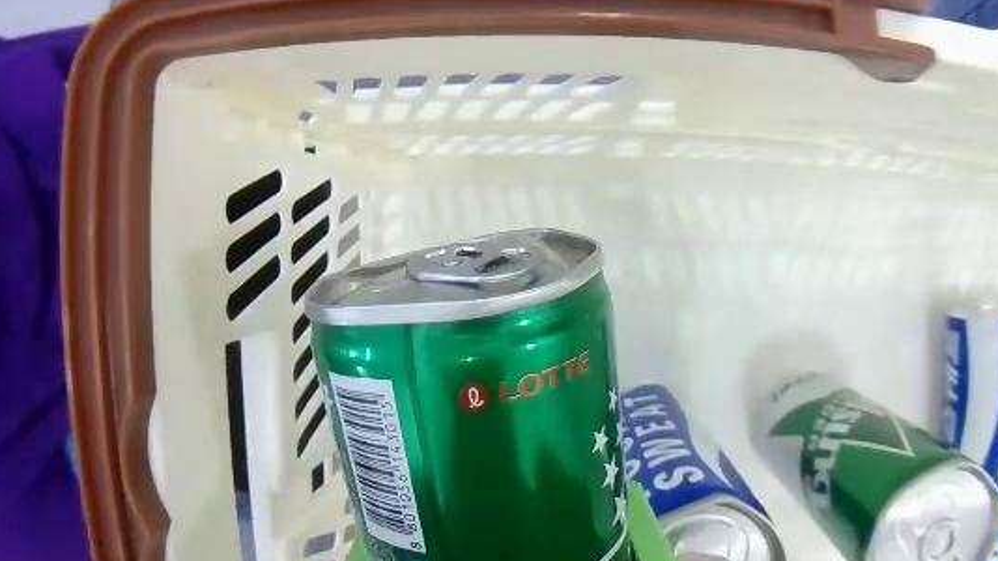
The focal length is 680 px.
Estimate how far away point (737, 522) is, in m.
0.172
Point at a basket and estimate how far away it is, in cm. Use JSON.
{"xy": [787, 156], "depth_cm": 27.1}
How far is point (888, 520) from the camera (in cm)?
16.4
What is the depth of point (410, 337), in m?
0.093
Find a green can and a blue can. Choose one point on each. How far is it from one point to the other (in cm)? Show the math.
Green can: at (466, 352), depth ~ 9.2 cm
Blue can: at (707, 511), depth ~ 17.7 cm
Gap across the image ~ 8.3 cm
Depth gap = 17.7 - 9.2 = 8.5 cm
Distance = sqrt(gap across the image**2 + depth gap**2) = sqrt(8.3**2 + 8.5**2) = 11.9 cm
